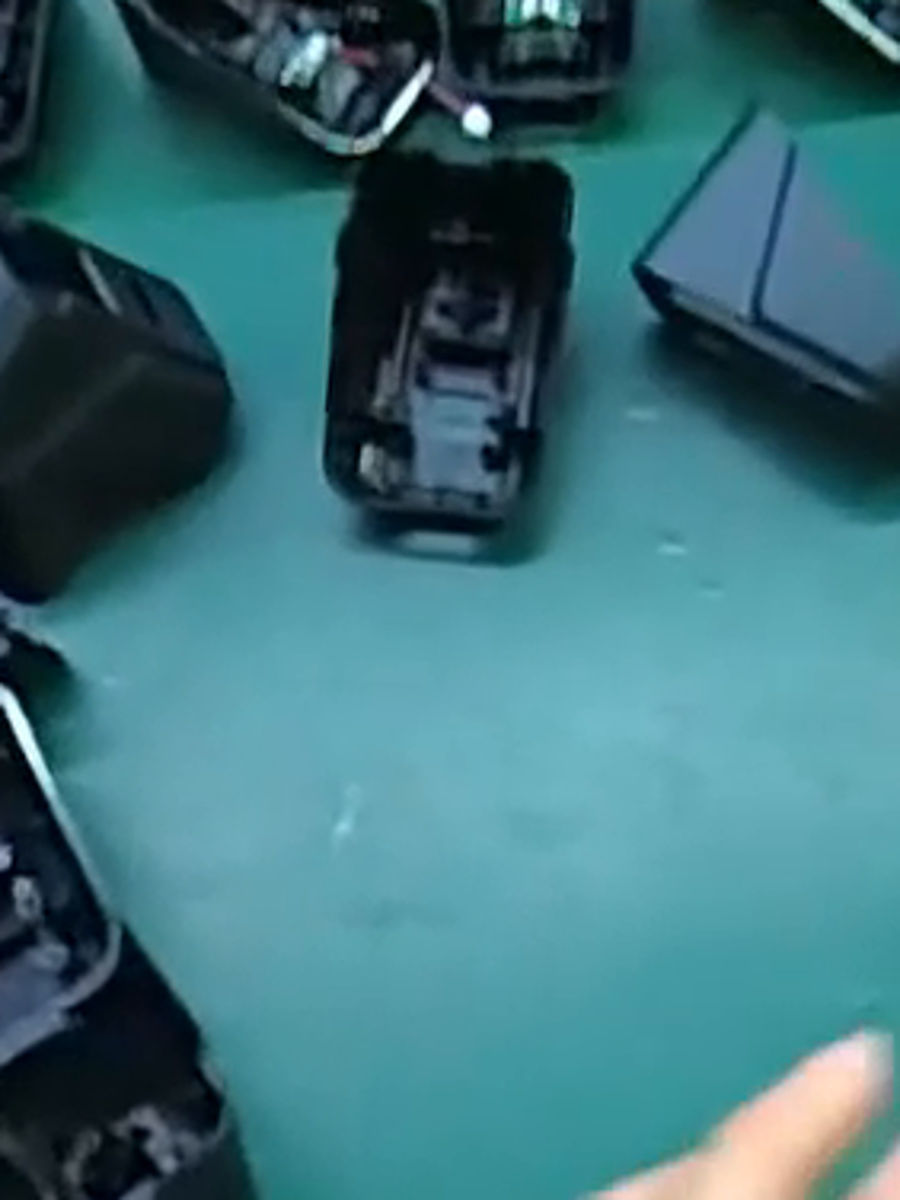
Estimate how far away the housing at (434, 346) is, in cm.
41.8
